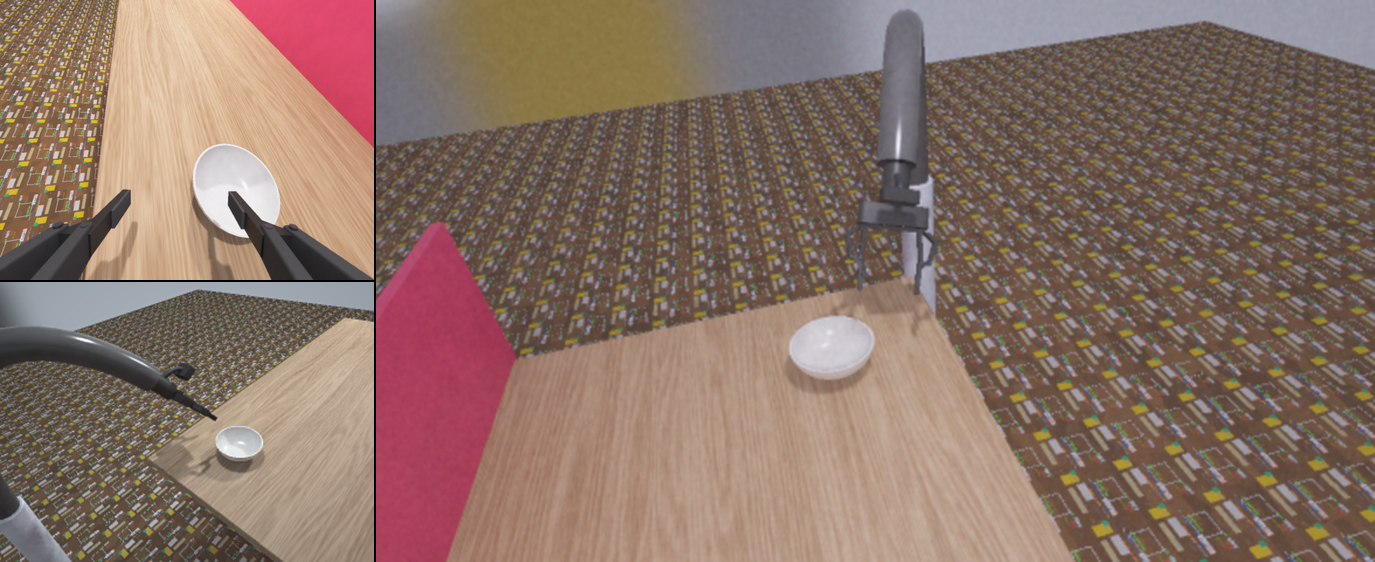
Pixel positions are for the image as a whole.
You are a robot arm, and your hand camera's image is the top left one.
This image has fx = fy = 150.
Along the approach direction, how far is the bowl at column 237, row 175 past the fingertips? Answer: It's 14.9 centimeters.
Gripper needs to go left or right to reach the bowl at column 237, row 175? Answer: Going by the photo, right.
